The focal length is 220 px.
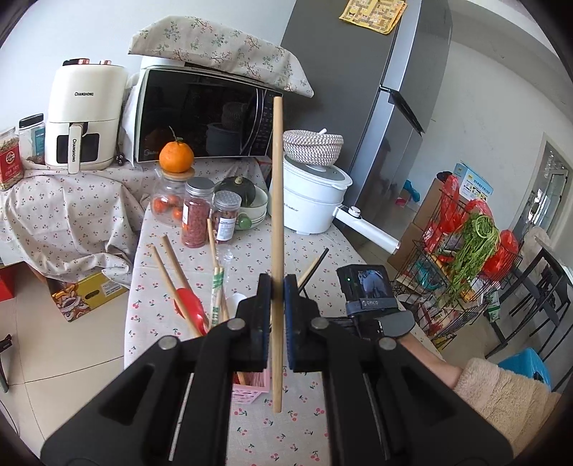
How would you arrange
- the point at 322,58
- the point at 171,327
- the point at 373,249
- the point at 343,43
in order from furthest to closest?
the point at 373,249 > the point at 322,58 > the point at 343,43 > the point at 171,327

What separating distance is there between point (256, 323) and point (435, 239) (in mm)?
656

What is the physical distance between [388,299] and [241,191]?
16.29 inches

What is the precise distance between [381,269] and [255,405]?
276mm

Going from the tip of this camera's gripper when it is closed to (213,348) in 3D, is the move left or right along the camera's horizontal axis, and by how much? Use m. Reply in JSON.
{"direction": "left", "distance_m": 0.021}

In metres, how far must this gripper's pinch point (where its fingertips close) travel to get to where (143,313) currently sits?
0.30

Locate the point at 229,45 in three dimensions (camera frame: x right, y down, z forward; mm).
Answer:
(-120, -458, 414)

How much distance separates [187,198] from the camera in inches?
15.93

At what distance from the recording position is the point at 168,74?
383 mm

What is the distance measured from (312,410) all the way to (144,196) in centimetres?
65.2

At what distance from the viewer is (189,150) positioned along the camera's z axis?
0.46 metres

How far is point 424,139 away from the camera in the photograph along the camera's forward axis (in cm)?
227.9

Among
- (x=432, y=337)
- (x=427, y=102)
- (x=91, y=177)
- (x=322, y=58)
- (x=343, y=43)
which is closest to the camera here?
(x=91, y=177)

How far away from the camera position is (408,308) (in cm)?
59.5

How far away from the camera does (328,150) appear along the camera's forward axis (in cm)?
55.0

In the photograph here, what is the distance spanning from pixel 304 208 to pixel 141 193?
1.530 ft

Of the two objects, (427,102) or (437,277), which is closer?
(437,277)

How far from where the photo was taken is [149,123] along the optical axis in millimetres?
431

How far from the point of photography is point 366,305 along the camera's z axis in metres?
0.25

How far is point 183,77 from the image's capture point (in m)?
0.41

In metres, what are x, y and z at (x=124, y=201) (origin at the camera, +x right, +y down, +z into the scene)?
(-0.421, -0.067, 0.499)

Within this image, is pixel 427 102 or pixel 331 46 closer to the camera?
pixel 331 46

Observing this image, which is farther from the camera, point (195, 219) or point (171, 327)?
point (195, 219)

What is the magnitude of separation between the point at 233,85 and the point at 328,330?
63.6 cm

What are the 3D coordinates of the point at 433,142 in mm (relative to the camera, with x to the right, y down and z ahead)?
(2047, -1087, 2201)

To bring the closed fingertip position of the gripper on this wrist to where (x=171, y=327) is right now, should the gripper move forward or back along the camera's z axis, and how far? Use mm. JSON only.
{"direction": "forward", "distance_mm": 166}

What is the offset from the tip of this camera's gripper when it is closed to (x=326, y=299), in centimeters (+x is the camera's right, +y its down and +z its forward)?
(10.7, 12.5, 32.2)
